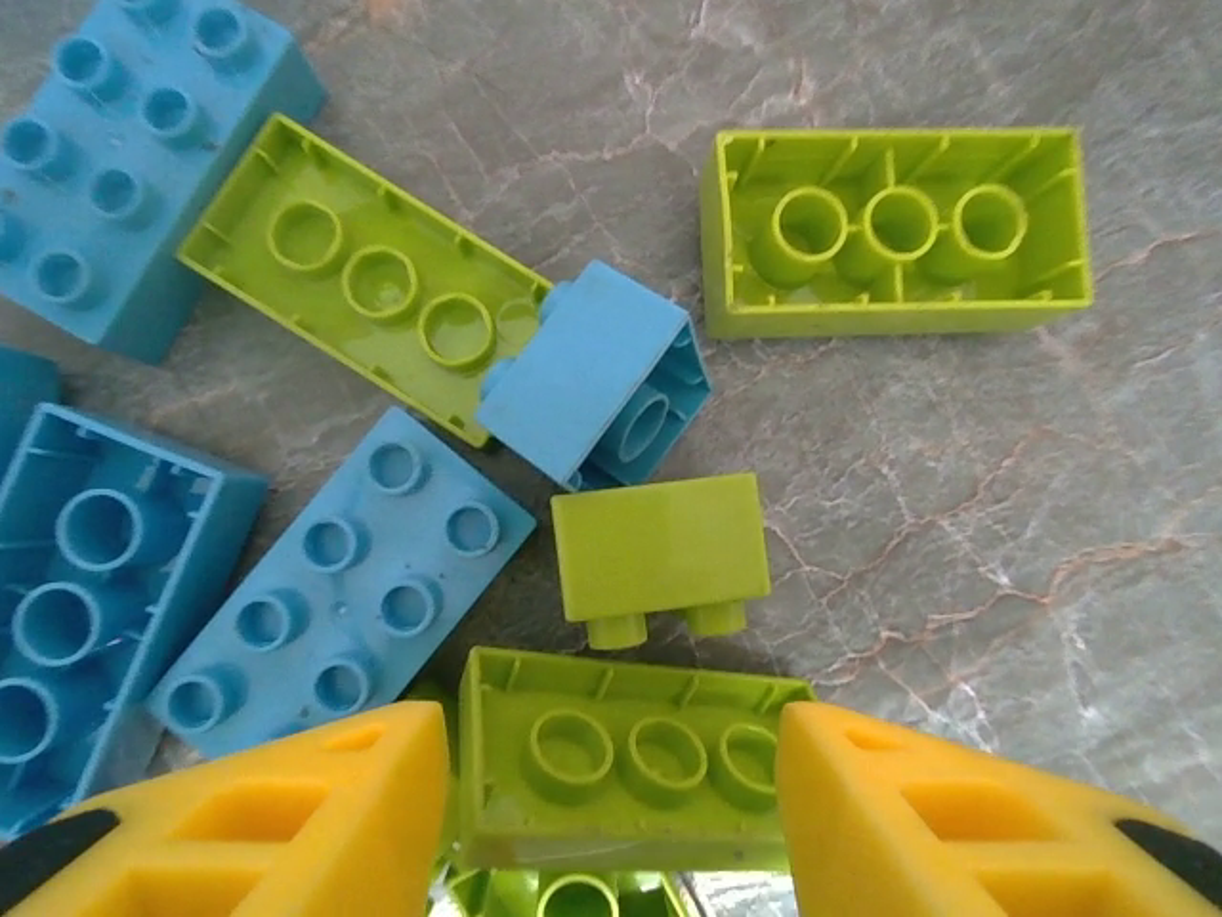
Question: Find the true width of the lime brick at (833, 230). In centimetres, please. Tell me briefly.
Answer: Best guess: 4 cm.

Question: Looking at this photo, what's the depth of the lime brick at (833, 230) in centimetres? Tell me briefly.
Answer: Estimated at 13 cm.

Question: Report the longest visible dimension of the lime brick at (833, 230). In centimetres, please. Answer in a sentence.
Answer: That's around 7 cm.

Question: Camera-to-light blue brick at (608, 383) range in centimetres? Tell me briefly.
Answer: Roughly 11 cm.

